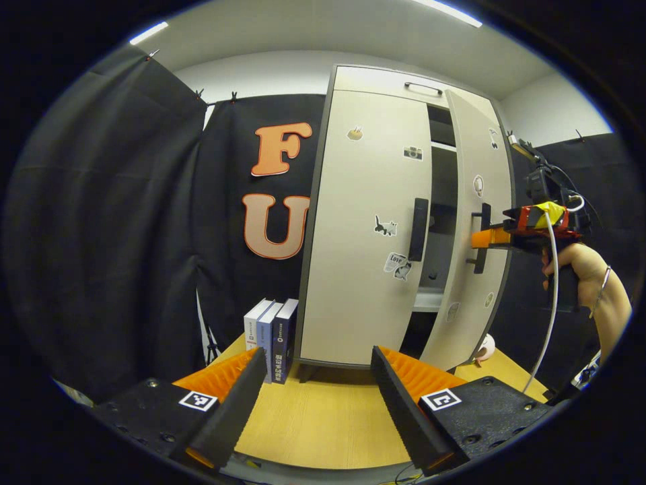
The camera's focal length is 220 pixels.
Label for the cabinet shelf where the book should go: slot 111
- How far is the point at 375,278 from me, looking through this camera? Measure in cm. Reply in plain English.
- It's 47.7 cm away.
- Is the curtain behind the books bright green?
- No, it's black.
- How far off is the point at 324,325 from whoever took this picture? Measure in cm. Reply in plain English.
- 49.6 cm.
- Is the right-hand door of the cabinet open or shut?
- Open.
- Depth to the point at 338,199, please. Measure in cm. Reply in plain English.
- Approximately 46.7 cm.
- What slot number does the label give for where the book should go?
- Slot 111.
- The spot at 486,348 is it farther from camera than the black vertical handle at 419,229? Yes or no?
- Yes
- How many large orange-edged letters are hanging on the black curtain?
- There are two letters on the curtain.
